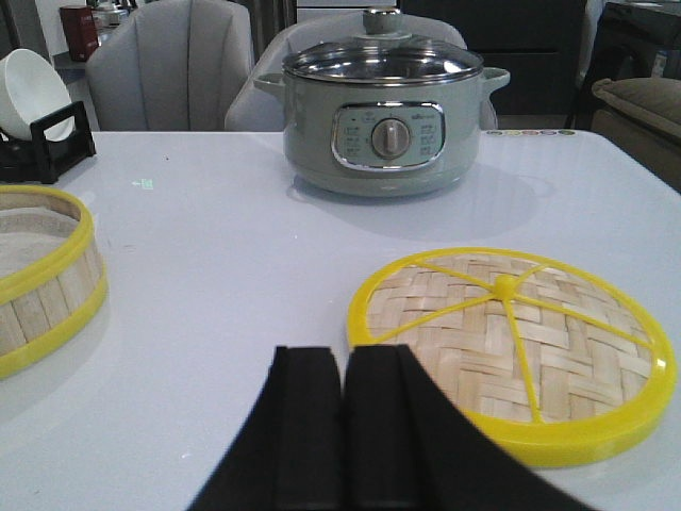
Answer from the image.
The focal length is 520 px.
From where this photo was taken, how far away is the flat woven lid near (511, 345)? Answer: 33.2 cm
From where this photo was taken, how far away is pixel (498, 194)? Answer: 62.8 cm
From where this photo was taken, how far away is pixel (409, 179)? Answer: 57.3 cm
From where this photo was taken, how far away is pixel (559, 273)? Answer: 42.6 cm
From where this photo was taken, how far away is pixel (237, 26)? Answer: 141.2 cm
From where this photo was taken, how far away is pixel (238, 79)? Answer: 137.8 cm
